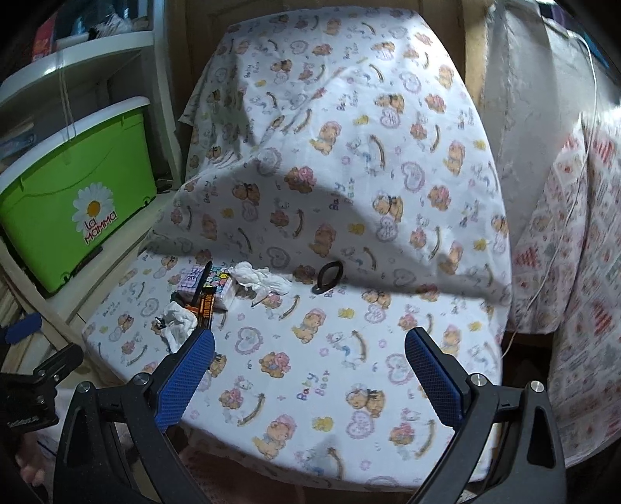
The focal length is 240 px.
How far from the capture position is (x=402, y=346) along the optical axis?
235 millimetres

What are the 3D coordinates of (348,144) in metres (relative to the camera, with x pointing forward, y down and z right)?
(0.235, -0.127, 0.042)

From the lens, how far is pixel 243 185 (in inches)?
10.42

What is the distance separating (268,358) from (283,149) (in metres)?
0.224

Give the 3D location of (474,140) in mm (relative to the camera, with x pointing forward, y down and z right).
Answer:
(226, -156, 214)

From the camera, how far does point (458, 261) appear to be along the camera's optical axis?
257 millimetres

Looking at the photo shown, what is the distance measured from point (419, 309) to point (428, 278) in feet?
0.134

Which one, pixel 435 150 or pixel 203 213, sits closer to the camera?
pixel 435 150

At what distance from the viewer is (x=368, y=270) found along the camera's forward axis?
293 mm

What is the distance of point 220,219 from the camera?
30.7 centimetres

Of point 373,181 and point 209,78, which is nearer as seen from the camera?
point 373,181

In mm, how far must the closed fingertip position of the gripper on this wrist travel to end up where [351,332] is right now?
139

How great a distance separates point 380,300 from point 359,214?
0.112m

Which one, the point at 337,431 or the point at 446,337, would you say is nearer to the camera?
the point at 337,431

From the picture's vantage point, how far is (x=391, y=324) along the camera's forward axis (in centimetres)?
25.7

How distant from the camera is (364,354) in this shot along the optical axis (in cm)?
23.2

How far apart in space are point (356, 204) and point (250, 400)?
8.83 inches

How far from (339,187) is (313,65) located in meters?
0.234

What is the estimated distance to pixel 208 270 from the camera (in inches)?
11.33

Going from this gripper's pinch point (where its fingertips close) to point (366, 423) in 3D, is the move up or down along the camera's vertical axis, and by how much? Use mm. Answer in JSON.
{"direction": "down", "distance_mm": 112}

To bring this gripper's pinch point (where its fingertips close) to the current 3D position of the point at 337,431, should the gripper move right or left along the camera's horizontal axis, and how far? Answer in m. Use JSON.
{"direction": "right", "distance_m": 0.024}

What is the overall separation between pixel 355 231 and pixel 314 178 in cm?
7.3

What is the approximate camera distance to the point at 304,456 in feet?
0.509

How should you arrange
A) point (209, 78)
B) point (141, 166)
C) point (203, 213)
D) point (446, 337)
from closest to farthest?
point (446, 337)
point (203, 213)
point (209, 78)
point (141, 166)

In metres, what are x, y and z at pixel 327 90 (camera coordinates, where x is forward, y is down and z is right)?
(0.245, -0.217, 0.022)

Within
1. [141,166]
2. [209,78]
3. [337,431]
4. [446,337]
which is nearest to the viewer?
[337,431]

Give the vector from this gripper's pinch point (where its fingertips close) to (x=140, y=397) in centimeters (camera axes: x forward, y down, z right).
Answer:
(-7.7, 0.7, -5.5)
